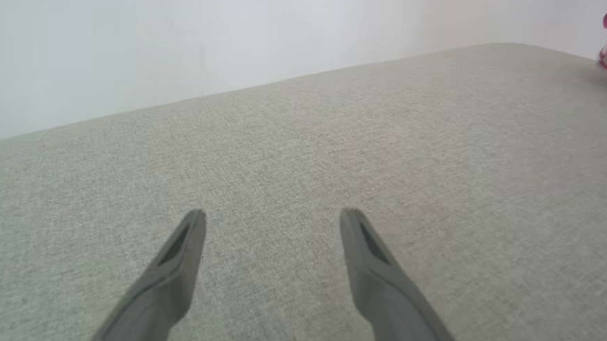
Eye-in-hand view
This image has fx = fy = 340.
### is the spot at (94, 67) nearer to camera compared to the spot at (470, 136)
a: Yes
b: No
b

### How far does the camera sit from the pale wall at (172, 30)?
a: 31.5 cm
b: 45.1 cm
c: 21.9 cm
b

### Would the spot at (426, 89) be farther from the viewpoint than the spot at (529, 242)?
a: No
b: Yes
b

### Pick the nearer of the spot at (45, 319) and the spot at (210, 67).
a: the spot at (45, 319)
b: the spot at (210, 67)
a

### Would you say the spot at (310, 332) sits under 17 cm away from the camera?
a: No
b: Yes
b

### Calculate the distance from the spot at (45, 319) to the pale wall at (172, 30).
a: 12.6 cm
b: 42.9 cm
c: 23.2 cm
b

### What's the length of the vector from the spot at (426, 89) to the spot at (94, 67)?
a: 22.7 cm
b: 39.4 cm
b

